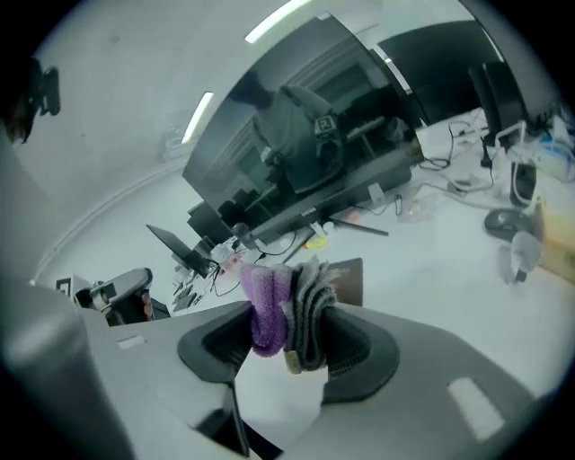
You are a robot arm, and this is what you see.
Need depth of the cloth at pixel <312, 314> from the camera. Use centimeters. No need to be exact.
Roughly 9 centimeters
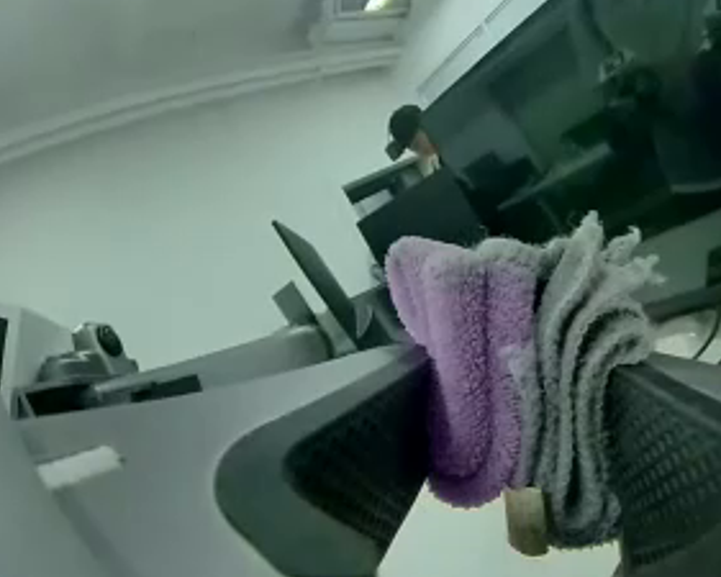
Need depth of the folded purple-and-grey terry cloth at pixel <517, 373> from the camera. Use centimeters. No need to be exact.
Roughly 9 centimeters
